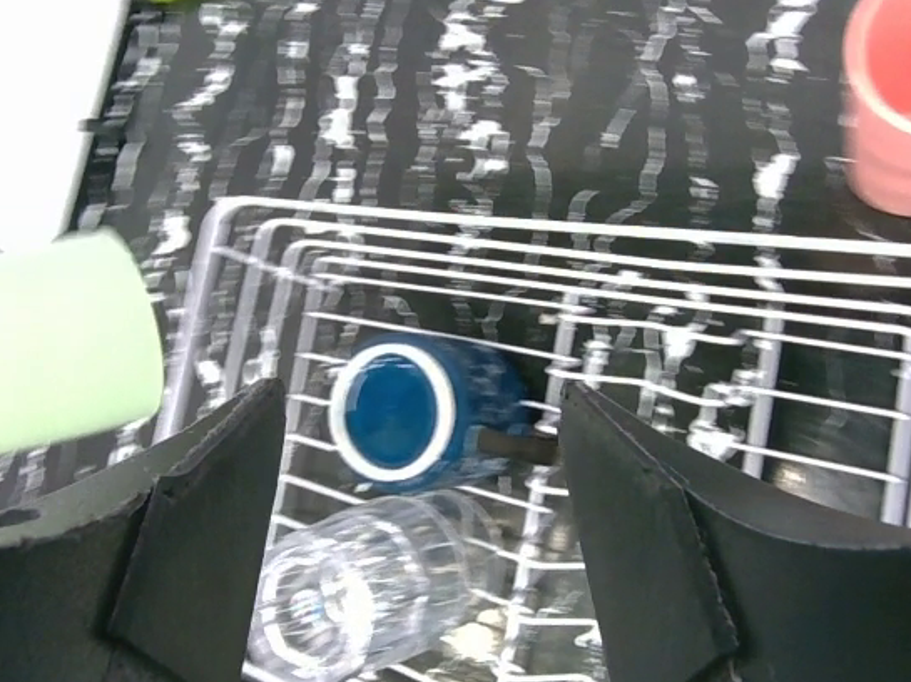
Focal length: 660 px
With the blue cup @ 412,402 as the reference, is the pink cup @ 898,37 down or up on screen?
A) up
B) down
A) up
Imagine someone sliding the blue cup @ 412,402 over to the pink cup @ 898,37. Right or left, in the image?
A) right
B) left
A) right
Hey, quick question: would the blue cup @ 412,402 be too wide for the gripper if the fingers open to 40 mm?
A) Yes
B) No
A) Yes
